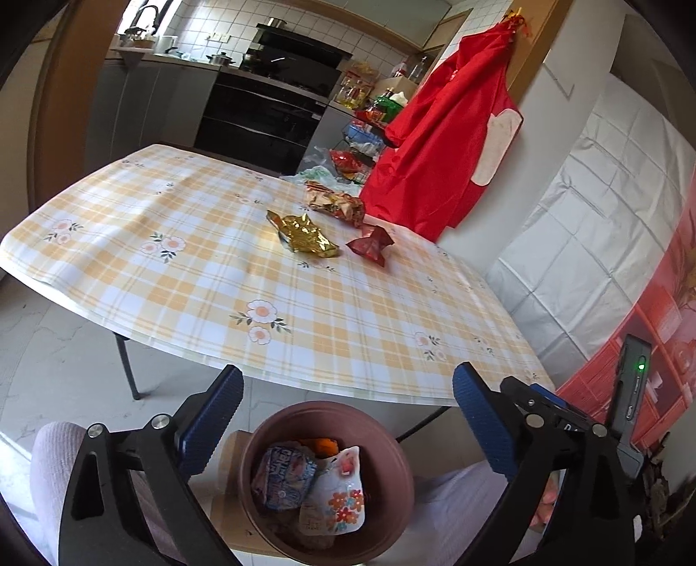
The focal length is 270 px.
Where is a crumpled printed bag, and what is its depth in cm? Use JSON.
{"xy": [335, 202], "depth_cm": 58.9}
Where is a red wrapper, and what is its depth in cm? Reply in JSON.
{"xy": [372, 243], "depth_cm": 54.0}
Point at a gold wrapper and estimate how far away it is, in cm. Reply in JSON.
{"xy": [306, 232], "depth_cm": 49.5}
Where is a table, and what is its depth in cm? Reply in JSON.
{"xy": [182, 278], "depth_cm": 29.4}
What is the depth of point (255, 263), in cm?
38.4
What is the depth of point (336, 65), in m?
1.770
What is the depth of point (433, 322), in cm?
49.7
